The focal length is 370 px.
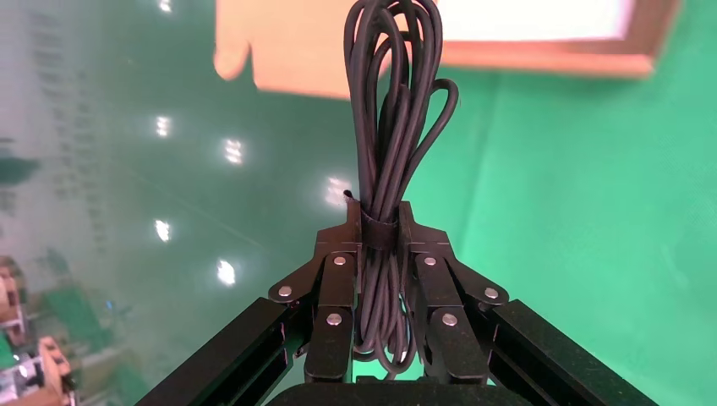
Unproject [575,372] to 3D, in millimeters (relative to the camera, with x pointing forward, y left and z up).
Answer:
(81, -48, -37)

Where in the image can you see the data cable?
(391,128)

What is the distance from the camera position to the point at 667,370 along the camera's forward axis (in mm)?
284

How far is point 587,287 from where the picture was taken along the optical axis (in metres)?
0.303

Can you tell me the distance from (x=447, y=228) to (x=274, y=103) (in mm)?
260

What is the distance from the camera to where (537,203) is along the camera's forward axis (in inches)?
12.21

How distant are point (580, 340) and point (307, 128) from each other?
0.347m

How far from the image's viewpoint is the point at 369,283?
159 mm

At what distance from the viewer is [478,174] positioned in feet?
1.091

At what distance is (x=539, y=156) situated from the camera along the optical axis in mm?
302

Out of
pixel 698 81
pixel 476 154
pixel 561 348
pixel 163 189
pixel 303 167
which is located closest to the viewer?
pixel 561 348

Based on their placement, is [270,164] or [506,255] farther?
[270,164]

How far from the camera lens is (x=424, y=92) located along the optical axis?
13.9 centimetres

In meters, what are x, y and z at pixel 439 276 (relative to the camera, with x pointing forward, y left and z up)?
(0.114, -0.025, -0.021)

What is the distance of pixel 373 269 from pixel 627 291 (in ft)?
0.809

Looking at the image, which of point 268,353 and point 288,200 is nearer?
point 268,353

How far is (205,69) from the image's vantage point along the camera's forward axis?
511mm

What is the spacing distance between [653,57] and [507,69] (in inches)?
3.74
